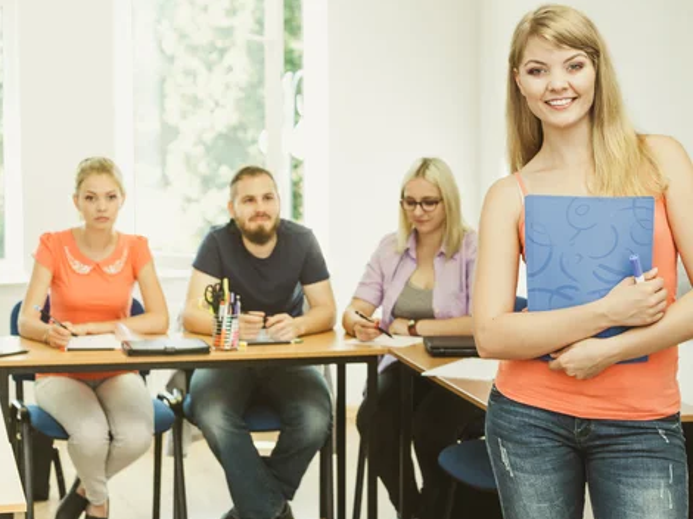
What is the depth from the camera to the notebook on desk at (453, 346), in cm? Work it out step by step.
Edge pixels: (424, 346), (475, 346)
Real size parallel to the image plane ≈ 16.3 cm
Size in the image = 475 − 424 = 51 px
Focal length ≈ 1070 px
Distance from the camera = focal length × real size ÷ size in the image = 1070 × 16.3 ÷ 51 = 342.0 cm
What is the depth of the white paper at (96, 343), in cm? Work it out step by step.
Edge pixels: (67, 343), (121, 341)
Real size parallel to the image plane ≈ 17.8 cm
Size in the image = √((121 − 67)² + (343 − 341)²) = 54 px
Distance from the camera = focal length × real size ÷ size in the image = 1070 × 17.8 ÷ 54 = 352.7 cm
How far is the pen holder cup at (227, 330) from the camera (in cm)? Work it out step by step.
Edge pixels: (226, 314), (226, 350)
Real size parallel to the image plane ≈ 11.8 cm
Size in the image = 350 − 314 = 36 px
Distance from the camera = focal length × real size ÷ size in the image = 1070 × 11.8 ÷ 36 = 350.7 cm
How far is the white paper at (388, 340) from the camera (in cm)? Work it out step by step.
Edge pixels: (348, 338), (421, 343)
Real size parallel to the image plane ≈ 25.0 cm
Size in the image = √((421 − 348)² + (343 − 338)²) = 73 px
Distance from the camera = focal length × real size ÷ size in the image = 1070 × 25.0 ÷ 73 = 366.4 cm
